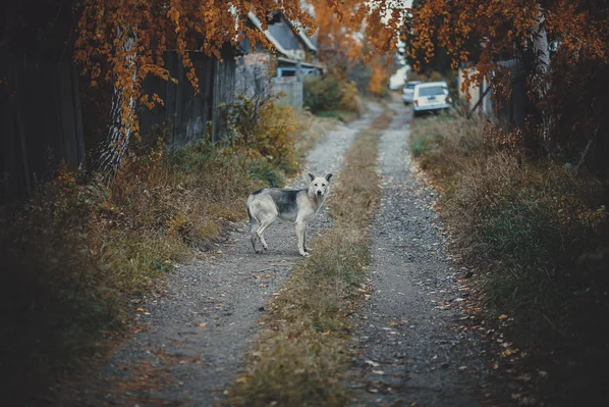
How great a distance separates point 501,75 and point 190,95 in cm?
619

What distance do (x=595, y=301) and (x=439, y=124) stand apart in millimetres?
15162

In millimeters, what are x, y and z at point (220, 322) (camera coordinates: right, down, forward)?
(-839, 1190, 6501)

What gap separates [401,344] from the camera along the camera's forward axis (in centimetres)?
617

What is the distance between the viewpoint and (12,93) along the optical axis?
735 cm

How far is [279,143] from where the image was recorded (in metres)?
15.9

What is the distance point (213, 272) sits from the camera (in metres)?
8.17

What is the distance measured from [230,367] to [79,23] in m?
4.41

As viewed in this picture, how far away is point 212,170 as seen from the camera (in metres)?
11.8

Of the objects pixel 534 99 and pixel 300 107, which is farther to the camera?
pixel 300 107

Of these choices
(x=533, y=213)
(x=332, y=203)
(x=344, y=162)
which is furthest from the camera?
(x=344, y=162)

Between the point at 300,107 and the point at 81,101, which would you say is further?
the point at 300,107

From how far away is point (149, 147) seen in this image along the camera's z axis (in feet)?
35.1

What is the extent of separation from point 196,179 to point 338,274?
4209mm

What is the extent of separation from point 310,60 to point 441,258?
37406mm

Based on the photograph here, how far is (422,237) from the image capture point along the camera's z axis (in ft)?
34.5

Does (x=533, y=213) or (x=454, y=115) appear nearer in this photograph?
(x=533, y=213)

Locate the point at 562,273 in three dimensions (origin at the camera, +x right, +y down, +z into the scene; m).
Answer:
(2.72, 0.74, 6.84)

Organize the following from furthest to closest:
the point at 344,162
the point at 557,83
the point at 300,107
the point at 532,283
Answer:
1. the point at 300,107
2. the point at 344,162
3. the point at 557,83
4. the point at 532,283

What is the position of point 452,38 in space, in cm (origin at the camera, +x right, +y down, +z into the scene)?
(562, -626, 2468)

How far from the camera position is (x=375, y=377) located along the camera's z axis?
17.5 ft

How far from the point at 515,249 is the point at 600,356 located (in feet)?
9.61

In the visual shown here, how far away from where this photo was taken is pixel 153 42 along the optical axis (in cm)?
1151
